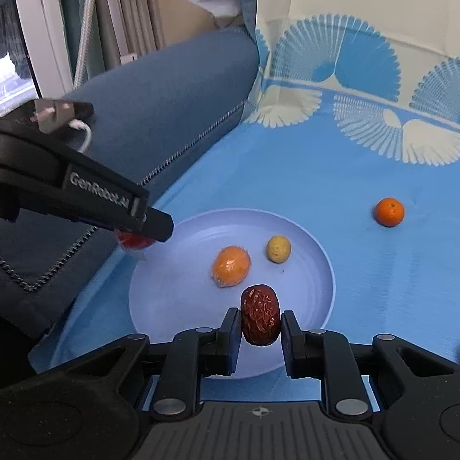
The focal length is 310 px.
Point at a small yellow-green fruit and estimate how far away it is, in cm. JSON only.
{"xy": [279, 249], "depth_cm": 32.7}
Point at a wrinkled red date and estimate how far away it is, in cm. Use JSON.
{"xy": [260, 315], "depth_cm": 12.4}
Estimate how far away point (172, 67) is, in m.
0.428
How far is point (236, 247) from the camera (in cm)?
31.4
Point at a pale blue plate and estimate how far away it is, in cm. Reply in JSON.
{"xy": [165, 298], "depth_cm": 30.5}
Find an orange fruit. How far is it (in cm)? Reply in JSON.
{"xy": [230, 265], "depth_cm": 30.2}
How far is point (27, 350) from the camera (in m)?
0.247
